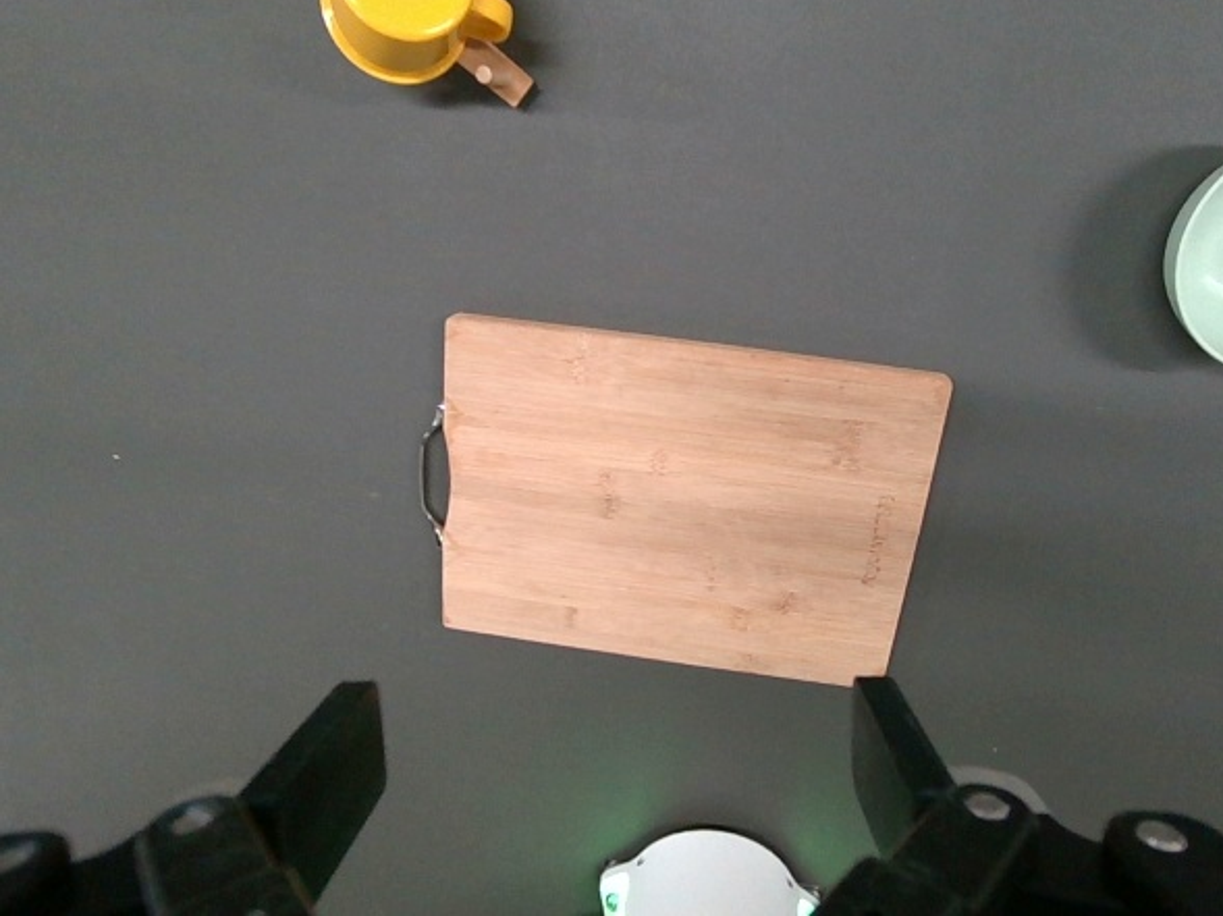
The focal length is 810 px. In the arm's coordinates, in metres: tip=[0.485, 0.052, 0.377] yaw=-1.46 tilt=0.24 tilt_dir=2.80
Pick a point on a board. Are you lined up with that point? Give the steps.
Board: pixel (686, 501)
Where the gripper would land: (714, 351)
Gap right in the image ~ -0.020 m
Gap up in the image ~ -0.104 m
Image right, in the arm's axes = (cos(yaw), sin(yaw)) = (cos(-1.46), sin(-1.46)) = (0.111, -0.994)
Image up, in the arm's axes = (-sin(yaw), cos(yaw)) = (0.994, 0.111)
Move = gap right * image right + gap up * image up = -0.020 * (0.111, -0.994) + (-0.104) * (0.994, 0.111) = (-0.106, 0.008) m
Goal = tip + move = (0.485, 0.052) + (-0.106, 0.008) = (0.379, 0.060) m
Distance to move = sqrt((-0.106)**2 + 0.008**2) = 0.106 m
Lined up (within 0.02 m)? 0.106 >= 0.02, so no
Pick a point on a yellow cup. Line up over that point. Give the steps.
Yellow cup: pixel (403, 1)
Where the gripper would land: (714, 351)
Gap right in the image ~ -0.141 m
Gap up in the image ~ 0.193 m
Image right, in the arm's axes = (cos(yaw), sin(yaw)) = (cos(-1.46), sin(-1.46)) = (0.111, -0.994)
Image up, in the arm's axes = (-sin(yaw), cos(yaw)) = (0.994, 0.111)
Move = gap right * image right + gap up * image up = -0.141 * (0.111, -0.994) + 0.193 * (0.994, 0.111) = (0.176, 0.162) m
Goal = tip + move = (0.485, 0.052) + (0.176, 0.162) = (0.661, 0.214) m
Distance to move = sqrt(0.176**2 + 0.162**2) = 0.239 m
Lined up before the move (within 0.02 m)? 0.239 >= 0.02, so no
